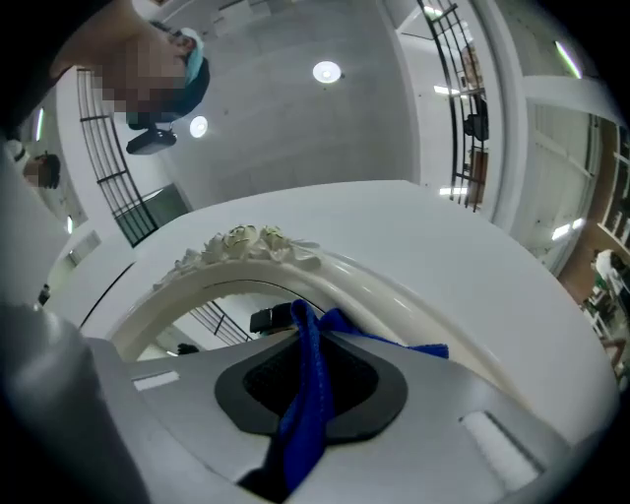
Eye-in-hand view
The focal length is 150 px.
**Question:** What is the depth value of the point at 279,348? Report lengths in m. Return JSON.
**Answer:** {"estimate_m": 0.07}

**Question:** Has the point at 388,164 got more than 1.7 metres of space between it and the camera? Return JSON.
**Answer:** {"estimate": true}

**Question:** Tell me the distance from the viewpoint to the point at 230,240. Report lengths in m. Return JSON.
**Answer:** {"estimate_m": 0.21}

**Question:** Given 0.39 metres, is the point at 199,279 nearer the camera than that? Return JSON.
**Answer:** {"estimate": true}

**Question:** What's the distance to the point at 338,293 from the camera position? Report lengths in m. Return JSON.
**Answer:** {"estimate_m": 0.11}

